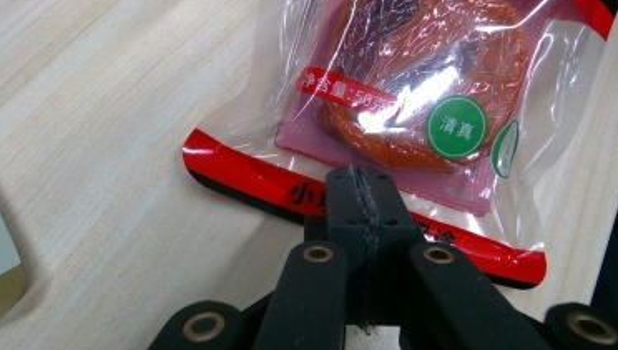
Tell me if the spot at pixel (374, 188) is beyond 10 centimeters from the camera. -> no
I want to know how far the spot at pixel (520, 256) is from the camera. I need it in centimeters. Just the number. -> 11.3
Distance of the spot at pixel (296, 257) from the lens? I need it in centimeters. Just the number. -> 6.7
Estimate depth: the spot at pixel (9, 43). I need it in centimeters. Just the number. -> 11.6
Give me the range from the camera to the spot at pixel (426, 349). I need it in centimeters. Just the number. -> 6.2
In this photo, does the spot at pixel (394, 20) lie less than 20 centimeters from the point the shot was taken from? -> yes
